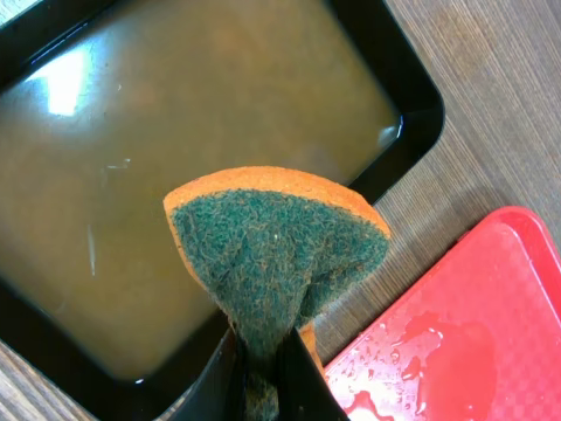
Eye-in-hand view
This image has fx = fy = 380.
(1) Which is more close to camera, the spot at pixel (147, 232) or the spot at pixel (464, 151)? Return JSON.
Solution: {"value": "spot at pixel (147, 232)"}
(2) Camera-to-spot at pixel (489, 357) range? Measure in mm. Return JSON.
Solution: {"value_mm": 331}
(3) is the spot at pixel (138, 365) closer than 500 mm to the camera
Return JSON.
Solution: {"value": true}
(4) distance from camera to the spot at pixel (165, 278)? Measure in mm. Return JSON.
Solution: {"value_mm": 226}
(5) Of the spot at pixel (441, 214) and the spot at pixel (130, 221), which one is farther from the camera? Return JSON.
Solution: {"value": "spot at pixel (441, 214)"}
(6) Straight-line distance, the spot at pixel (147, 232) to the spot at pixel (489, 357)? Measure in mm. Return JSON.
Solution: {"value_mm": 302}
